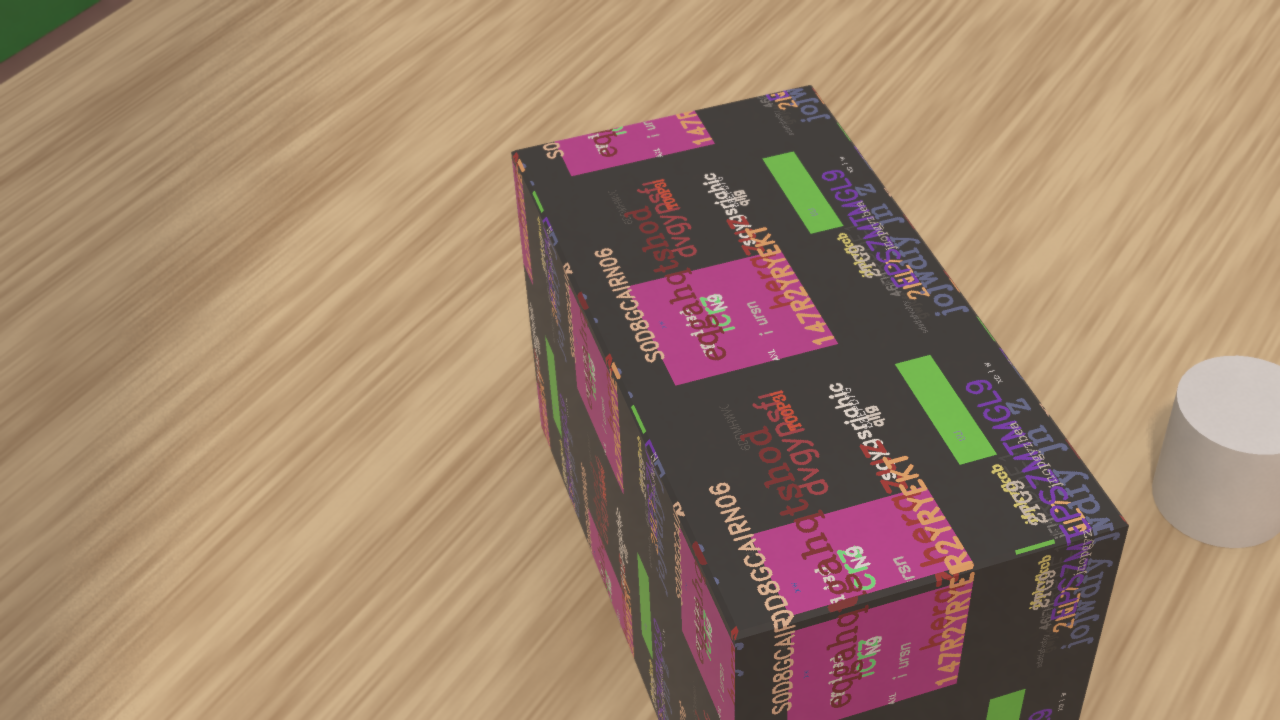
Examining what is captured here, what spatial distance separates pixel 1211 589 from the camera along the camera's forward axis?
33.1cm

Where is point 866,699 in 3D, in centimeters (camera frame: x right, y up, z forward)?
(3.5, -5.2, 25.3)

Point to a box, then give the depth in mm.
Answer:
[799,433], 259 mm

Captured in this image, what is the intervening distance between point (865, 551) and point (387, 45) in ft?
0.961

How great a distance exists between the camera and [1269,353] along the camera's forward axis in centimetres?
37.9

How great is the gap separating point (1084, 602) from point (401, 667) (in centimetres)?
13.7

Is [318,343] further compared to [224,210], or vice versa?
[224,210]

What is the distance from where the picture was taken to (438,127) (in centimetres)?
45.5

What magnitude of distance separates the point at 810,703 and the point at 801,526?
27mm

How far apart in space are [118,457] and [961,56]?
256 mm

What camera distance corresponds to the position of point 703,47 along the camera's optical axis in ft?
1.573

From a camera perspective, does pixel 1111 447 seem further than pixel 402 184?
No

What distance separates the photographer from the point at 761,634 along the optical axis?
0.764ft

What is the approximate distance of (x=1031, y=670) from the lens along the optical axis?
26.3cm

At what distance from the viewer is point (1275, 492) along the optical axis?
32.7 centimetres

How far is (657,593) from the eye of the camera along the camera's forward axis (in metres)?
0.281

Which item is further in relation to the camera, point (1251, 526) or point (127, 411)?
point (127, 411)

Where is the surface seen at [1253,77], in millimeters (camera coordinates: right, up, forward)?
(170, 79, 459)
